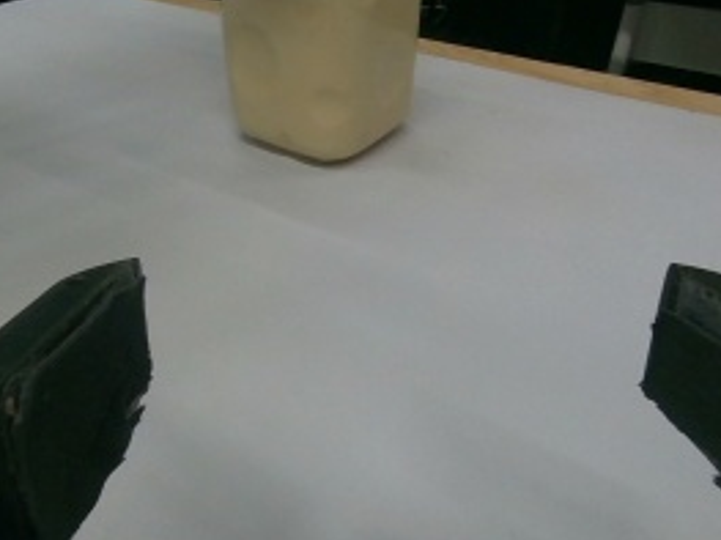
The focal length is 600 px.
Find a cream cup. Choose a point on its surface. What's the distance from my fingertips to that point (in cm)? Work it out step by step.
Where the fingertips would meet: pixel (383, 294), depth ≈ 11.2 cm
Cream cup: pixel (322, 42), depth ≈ 26.9 cm
Ahead = object depth − fingertip depth = 26.9 − 11.2 = 15.7 cm
Right of the fingertips ≈ -1.5 cm
Down from the fingertips ≈ -10.5 cm
Total distance = √(ahead² + right² + down²) = √(15.7² + (-1.5)² + (-10.5)²) = 18.9 cm
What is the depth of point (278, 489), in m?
0.17
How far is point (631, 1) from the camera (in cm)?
149.1
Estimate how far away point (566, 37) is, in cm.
162.7
